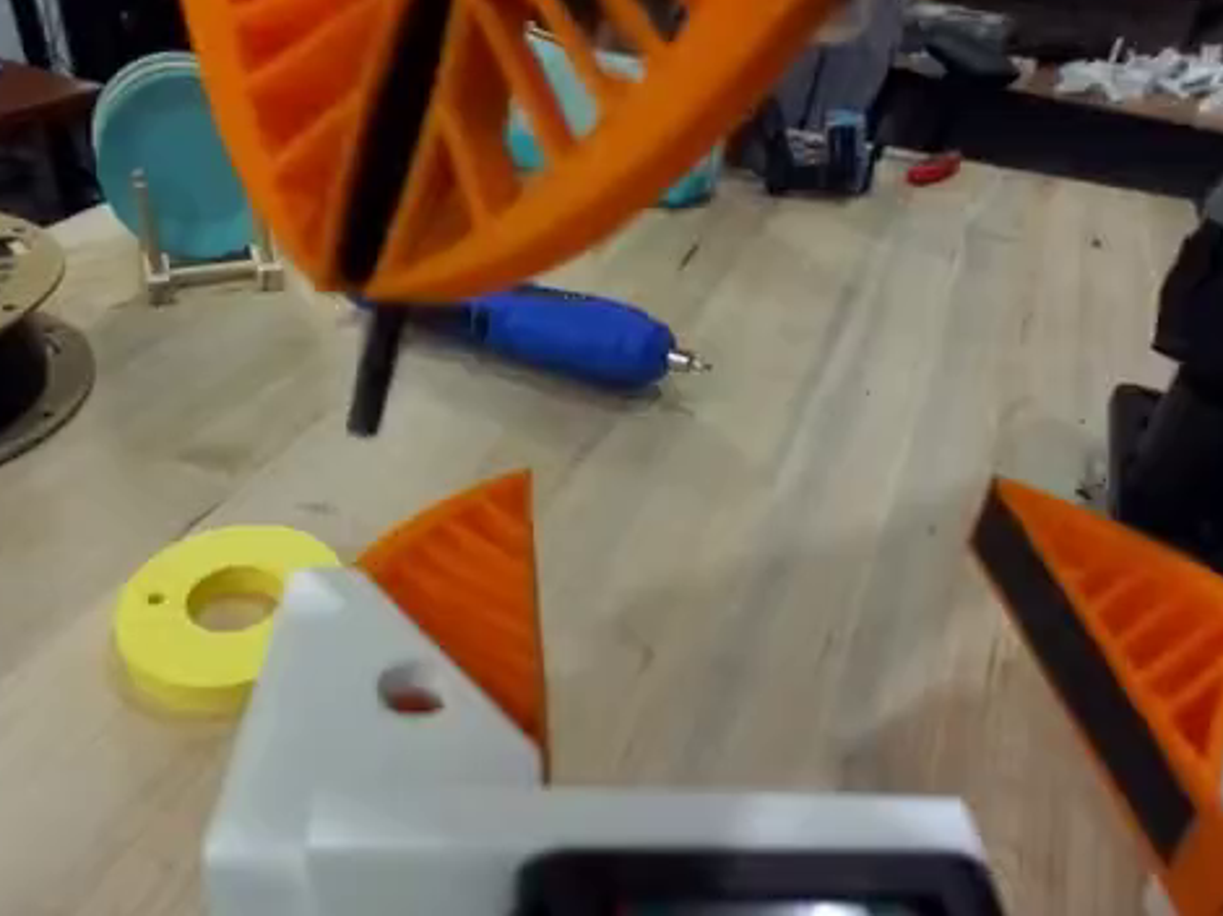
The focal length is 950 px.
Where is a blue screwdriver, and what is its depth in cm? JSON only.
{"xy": [576, 334], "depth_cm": 51.6}
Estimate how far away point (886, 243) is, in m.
0.716
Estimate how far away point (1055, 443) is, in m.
0.507
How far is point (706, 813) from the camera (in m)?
0.107
